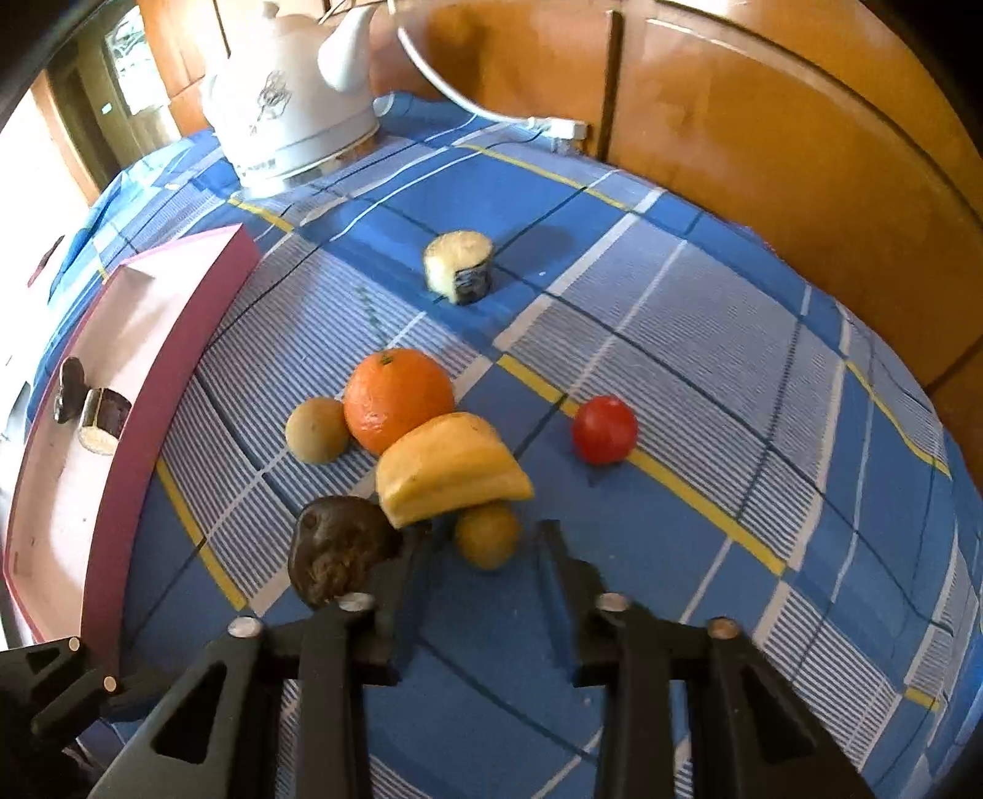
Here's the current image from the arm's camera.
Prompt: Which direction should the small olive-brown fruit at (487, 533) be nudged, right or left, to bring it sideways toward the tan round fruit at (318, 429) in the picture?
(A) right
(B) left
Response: B

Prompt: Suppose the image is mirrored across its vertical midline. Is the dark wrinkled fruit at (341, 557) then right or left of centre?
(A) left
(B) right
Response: B

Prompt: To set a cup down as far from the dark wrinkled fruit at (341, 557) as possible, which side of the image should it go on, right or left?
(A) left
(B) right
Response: B

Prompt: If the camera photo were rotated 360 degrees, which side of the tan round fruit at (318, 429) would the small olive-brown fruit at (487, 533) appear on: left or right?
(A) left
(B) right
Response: B

